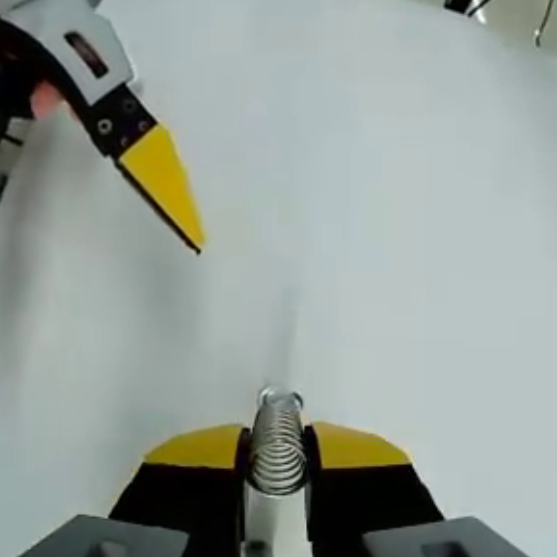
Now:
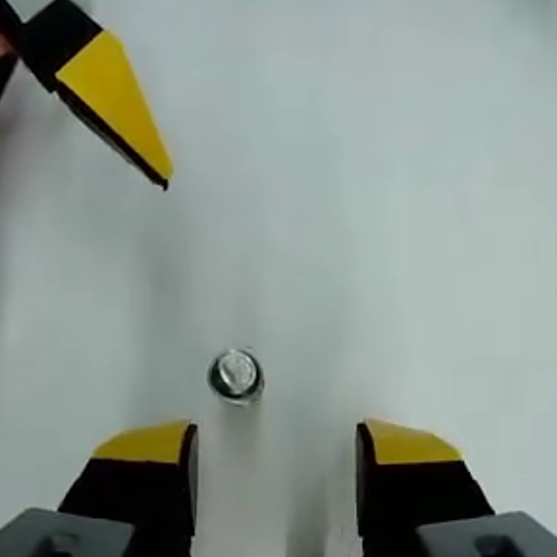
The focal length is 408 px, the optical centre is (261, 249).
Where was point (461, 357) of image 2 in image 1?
[403, 396]
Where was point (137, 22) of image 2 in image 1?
[166, 52]
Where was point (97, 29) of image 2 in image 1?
[152, 122]
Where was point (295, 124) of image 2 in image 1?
[297, 185]
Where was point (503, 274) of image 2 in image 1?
[450, 333]
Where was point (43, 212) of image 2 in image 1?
[74, 235]
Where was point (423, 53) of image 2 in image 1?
[418, 124]
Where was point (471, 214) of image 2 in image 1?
[431, 280]
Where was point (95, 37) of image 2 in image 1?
[151, 129]
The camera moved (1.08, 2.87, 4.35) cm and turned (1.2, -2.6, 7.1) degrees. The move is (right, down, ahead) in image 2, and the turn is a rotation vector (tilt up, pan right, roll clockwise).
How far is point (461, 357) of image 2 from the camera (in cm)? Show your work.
In image 1: (403, 396)
Lens distortion: too large to triangulate
Estimated depth ≈ 16.5 cm
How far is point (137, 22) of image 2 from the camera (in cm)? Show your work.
In image 1: (166, 52)
Lens distortion: too large to triangulate
Estimated depth ≈ 24.6 cm
